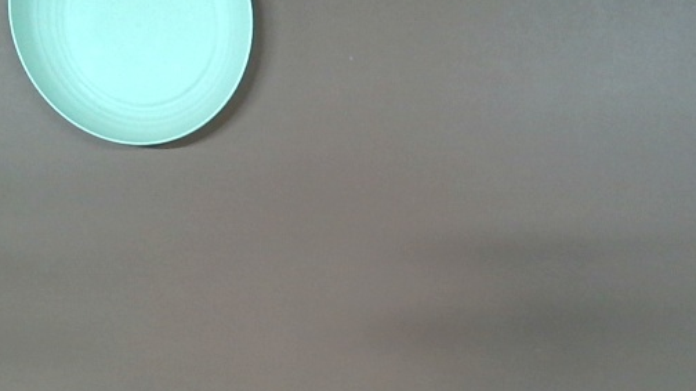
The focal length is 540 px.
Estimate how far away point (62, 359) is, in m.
0.611
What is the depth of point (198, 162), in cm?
55.2
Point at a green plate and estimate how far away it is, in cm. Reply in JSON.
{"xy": [130, 33], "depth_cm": 51.6}
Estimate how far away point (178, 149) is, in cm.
54.9
